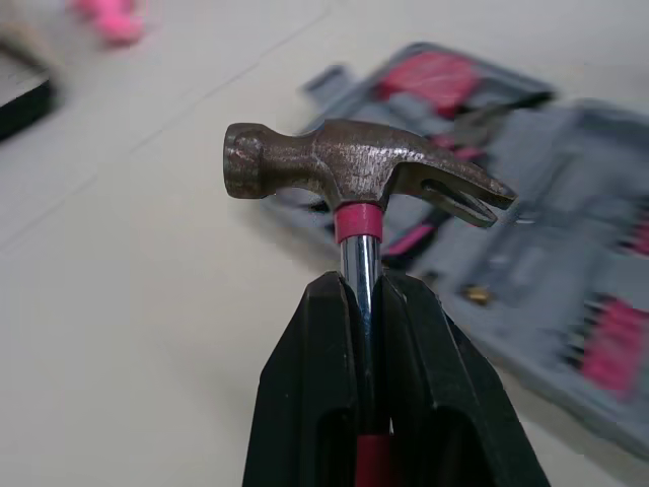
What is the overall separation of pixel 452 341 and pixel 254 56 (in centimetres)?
33.7

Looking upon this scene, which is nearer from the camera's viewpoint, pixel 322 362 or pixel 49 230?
pixel 322 362

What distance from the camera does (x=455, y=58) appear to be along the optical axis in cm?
28.1

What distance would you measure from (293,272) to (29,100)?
259mm

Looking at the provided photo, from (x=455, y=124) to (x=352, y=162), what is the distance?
0.577ft

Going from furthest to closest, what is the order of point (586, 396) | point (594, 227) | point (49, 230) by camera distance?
point (49, 230) > point (594, 227) > point (586, 396)

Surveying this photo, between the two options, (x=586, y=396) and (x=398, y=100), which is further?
(x=398, y=100)

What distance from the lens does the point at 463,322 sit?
17.8 cm

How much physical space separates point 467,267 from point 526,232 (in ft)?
0.118

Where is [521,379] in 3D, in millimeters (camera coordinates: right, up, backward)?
(87, -60, -176)

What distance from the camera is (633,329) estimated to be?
0.569 feet

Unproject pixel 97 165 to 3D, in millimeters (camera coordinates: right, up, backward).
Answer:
(-162, 56, -282)

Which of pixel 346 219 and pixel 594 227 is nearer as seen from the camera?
pixel 346 219

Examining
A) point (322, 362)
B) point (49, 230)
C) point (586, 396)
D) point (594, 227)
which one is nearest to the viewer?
point (322, 362)

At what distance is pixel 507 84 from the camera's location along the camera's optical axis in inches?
10.71

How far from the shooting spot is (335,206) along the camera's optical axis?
0.337 feet

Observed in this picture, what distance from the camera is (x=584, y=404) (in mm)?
155

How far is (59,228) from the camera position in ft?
0.828

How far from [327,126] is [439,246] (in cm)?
11.8

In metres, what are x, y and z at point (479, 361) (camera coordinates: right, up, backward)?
(0.026, -0.020, -0.069)

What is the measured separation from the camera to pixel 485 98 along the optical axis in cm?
26.4

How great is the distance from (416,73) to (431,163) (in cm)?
20.4

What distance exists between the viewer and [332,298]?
0.083 meters
